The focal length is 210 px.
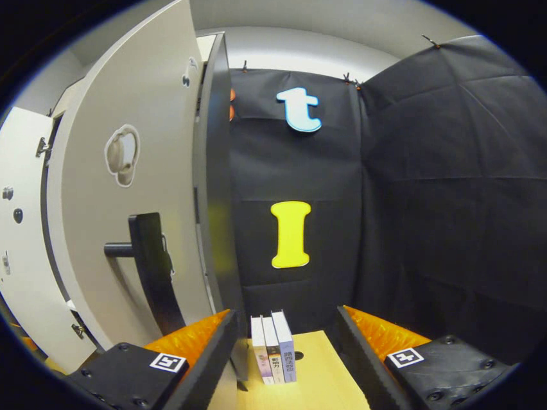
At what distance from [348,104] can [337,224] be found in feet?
2.383

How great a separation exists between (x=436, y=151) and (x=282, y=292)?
0.840 metres

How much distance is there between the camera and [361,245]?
2.779ft

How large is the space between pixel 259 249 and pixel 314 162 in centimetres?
47.4

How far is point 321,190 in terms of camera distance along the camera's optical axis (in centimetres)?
84.9

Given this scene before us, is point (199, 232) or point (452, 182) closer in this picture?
point (199, 232)

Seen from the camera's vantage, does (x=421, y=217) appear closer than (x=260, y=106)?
Yes

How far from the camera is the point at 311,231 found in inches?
32.50

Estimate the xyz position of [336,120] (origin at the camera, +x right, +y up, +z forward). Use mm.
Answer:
(305, 478, 901)

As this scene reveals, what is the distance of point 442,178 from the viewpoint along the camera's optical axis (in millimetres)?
461

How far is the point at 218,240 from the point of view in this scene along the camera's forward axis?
364mm

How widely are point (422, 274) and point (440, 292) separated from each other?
0.345 feet

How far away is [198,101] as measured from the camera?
0.310 meters

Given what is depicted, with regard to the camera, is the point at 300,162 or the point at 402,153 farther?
the point at 300,162

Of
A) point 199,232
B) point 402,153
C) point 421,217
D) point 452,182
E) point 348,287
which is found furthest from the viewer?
point 348,287

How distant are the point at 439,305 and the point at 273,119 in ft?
3.380

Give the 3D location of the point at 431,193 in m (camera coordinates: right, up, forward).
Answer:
(0.499, 0.053, 0.506)

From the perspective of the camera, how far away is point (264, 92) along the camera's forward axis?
84.7 cm

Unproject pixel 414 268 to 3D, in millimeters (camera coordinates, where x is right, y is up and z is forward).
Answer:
(485, -239, 550)

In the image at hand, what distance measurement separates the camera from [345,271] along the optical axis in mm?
850

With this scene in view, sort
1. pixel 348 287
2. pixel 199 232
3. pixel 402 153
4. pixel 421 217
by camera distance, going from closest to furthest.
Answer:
pixel 199 232 < pixel 421 217 < pixel 402 153 < pixel 348 287

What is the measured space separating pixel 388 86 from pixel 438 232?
75.9 cm

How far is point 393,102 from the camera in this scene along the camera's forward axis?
66.5 centimetres
